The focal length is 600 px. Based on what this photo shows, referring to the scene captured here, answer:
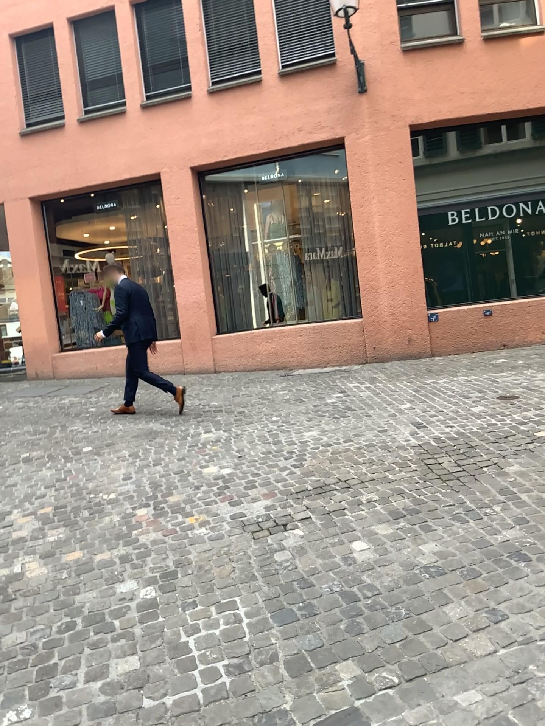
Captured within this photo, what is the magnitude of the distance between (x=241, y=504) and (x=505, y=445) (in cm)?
199

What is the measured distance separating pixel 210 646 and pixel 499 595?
3.97 feet

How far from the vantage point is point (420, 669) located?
7.02 feet

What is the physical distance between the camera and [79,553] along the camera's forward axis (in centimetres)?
334

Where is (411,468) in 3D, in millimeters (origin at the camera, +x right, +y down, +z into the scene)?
(959, 772, 4102)

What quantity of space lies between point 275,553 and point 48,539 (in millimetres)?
1434

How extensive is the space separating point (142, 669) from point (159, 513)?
4.98 feet

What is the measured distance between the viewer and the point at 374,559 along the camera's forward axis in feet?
9.55

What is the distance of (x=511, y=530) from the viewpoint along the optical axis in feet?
9.96

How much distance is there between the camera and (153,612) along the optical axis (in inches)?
105

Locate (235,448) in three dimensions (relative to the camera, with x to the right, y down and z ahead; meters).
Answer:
(-0.29, 0.77, 4.96)

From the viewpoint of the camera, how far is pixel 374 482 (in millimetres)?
3920

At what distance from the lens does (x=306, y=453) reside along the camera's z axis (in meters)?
4.66

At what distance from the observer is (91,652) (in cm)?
242

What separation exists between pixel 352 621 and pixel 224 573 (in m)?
0.75

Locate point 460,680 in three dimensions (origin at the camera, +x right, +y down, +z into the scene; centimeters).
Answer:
(65, 112, 206)

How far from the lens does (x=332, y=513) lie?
3506 millimetres
